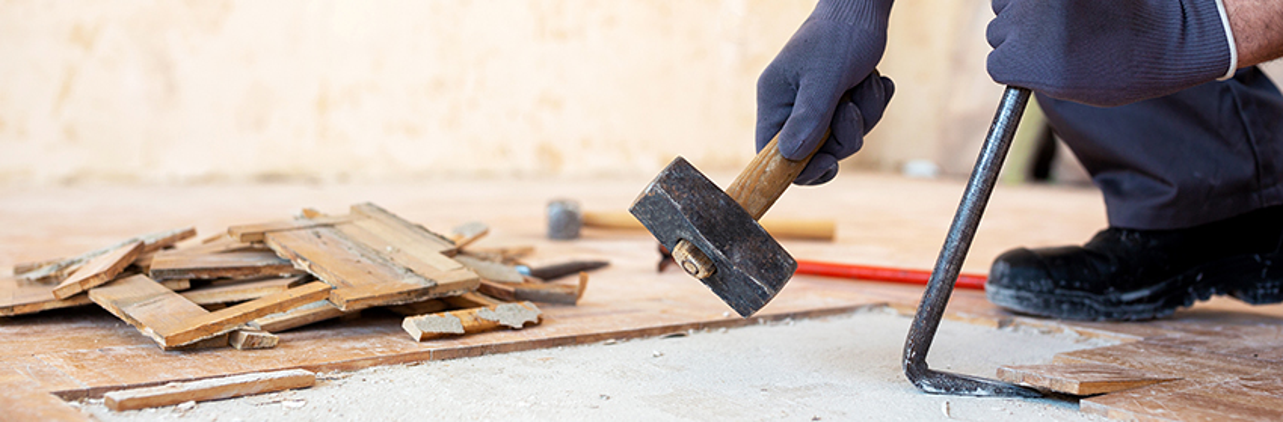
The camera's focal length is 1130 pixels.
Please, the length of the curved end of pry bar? around 10.6 cm
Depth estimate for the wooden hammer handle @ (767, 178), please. around 90.2 cm
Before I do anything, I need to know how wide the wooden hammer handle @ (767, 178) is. around 3.4 cm
